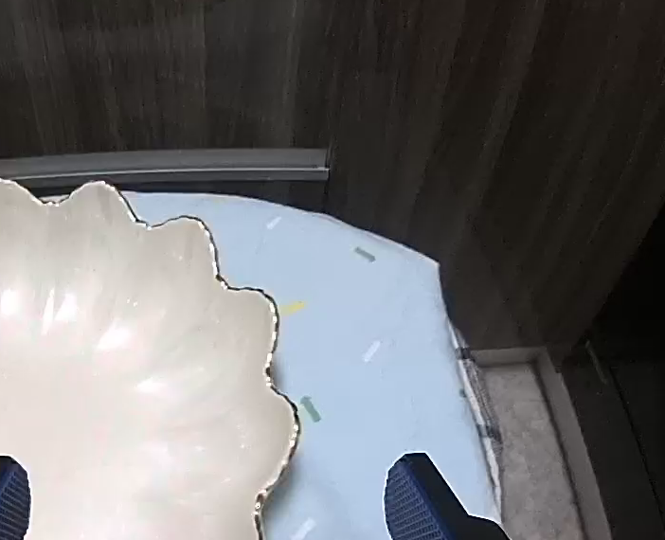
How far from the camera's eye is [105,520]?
0.245 m

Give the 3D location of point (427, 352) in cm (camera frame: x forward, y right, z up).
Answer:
(33.7, 5.6, -4.7)

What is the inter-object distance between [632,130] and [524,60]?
177 mm

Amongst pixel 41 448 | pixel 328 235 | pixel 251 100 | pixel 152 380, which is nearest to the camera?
pixel 41 448

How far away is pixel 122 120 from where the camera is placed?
496 mm

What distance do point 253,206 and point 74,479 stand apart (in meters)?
0.227

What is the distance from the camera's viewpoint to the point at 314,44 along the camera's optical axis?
1.559 ft

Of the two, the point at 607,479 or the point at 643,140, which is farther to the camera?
the point at 607,479

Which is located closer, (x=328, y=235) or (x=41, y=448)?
(x=41, y=448)

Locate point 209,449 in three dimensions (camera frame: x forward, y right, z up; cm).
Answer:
(26.5, -5.7, -8.6)

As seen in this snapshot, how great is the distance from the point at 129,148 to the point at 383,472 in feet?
1.262

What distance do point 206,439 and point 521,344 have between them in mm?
707

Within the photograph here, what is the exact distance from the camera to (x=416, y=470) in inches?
4.20

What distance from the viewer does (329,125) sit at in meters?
0.541

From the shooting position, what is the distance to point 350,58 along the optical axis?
0.491m

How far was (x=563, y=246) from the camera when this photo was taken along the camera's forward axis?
0.717m

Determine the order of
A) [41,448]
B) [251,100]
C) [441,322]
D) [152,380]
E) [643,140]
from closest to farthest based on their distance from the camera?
[41,448]
[152,380]
[441,322]
[251,100]
[643,140]

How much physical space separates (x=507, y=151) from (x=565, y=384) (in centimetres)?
41.8

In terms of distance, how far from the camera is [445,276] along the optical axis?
0.729 m

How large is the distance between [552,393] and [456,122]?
1.703 ft

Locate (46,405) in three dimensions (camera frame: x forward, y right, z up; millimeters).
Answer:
(282, -152, -73)

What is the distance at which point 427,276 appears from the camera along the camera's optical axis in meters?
0.373

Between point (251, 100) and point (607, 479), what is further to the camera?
point (607, 479)
